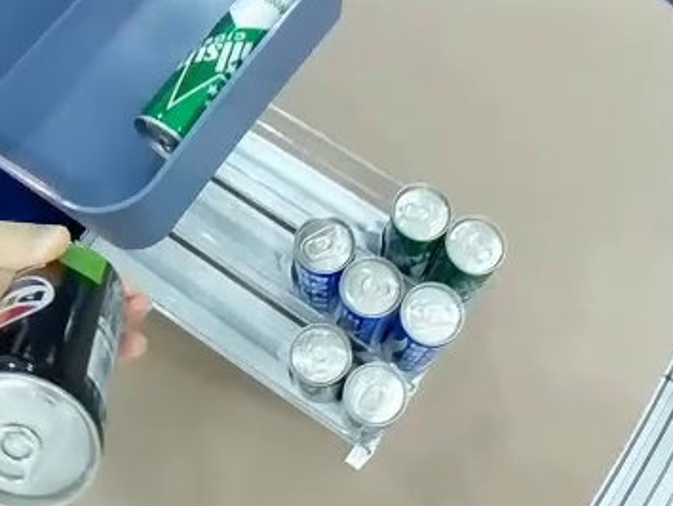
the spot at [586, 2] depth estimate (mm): 835
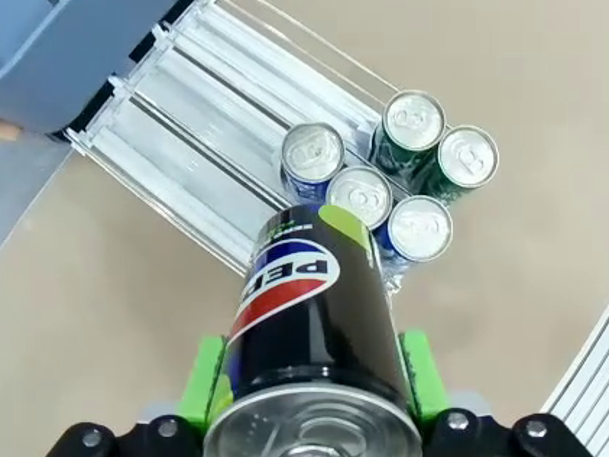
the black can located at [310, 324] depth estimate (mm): 120
